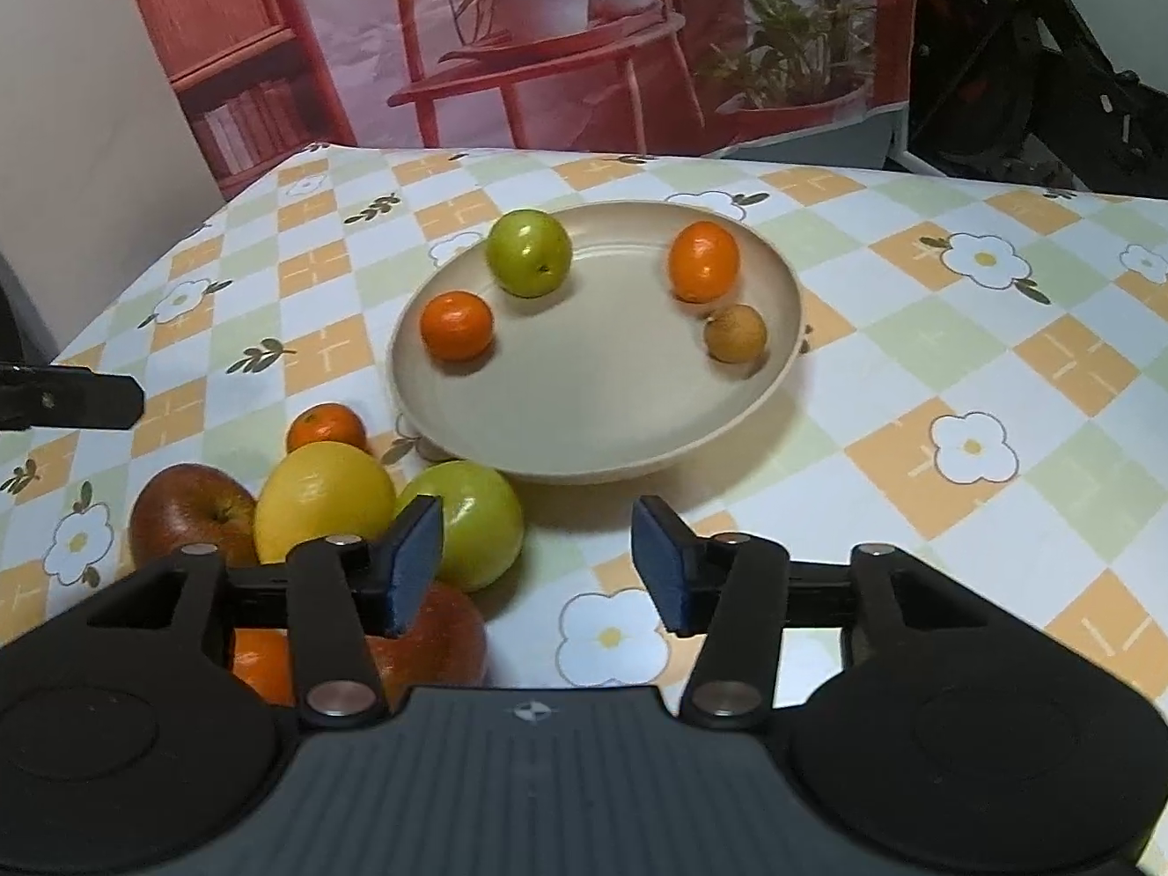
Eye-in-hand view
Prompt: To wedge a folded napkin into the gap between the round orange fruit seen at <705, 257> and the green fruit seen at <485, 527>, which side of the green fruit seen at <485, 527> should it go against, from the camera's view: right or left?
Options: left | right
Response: right

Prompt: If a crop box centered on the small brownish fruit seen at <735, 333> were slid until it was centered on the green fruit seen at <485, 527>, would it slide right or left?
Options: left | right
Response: left

